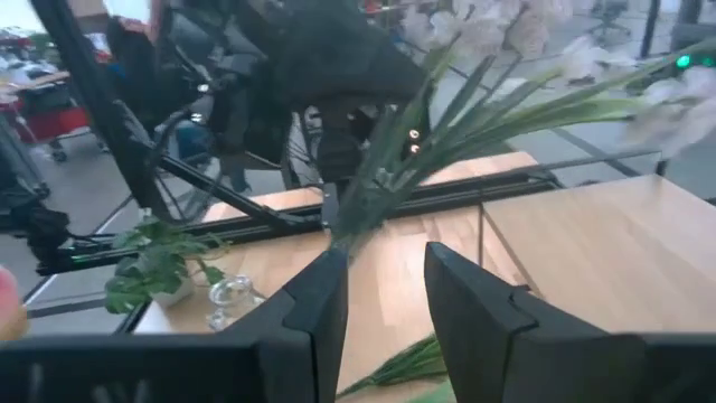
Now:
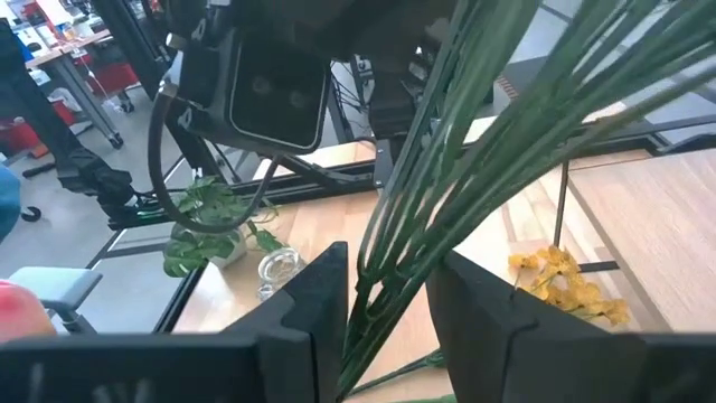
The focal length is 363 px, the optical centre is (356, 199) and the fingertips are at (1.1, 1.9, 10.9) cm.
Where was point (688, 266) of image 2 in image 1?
[579, 281]
